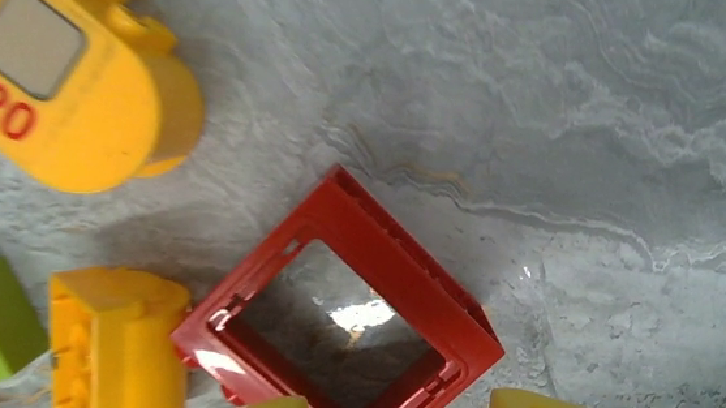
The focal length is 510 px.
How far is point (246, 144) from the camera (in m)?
0.15
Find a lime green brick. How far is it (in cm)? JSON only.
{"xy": [11, 339], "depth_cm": 14.3}
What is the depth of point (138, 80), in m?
0.11
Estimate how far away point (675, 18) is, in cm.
14.3
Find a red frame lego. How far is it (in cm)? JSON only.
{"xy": [338, 215], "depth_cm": 12.0}
